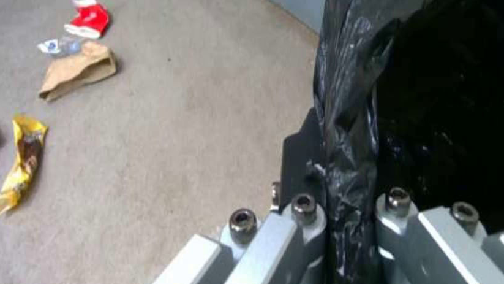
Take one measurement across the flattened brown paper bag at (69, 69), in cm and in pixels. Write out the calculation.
True span ≈ 18.6 cm
Edge pixels: (43, 80), (112, 52)
Span in the image = √((112 − 43)² + (80 − 52)²) = 74 px
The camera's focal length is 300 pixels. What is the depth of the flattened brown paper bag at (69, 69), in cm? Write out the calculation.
Distance = focal length × true span / span in the image = 300 × 18.6 / 74 = 75.4 cm
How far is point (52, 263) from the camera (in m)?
0.532
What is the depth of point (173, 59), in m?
0.748
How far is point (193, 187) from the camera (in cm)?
55.3
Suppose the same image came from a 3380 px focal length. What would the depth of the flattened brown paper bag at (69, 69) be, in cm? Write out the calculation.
Distance = focal length × true span / span in the image = 3380 × 18.6 / 74 = 849.6 cm
